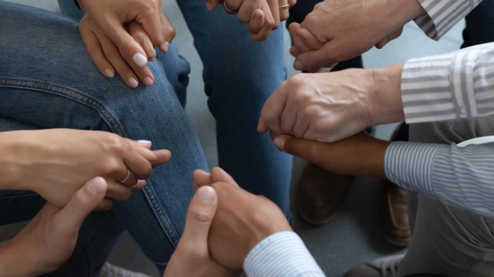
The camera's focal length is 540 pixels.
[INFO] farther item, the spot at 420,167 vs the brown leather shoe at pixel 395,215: the brown leather shoe at pixel 395,215
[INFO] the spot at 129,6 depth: 686mm
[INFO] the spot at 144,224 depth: 706mm
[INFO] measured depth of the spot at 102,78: 678mm
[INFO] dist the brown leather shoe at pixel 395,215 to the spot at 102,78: 620mm
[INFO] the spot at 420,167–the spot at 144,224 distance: 351mm
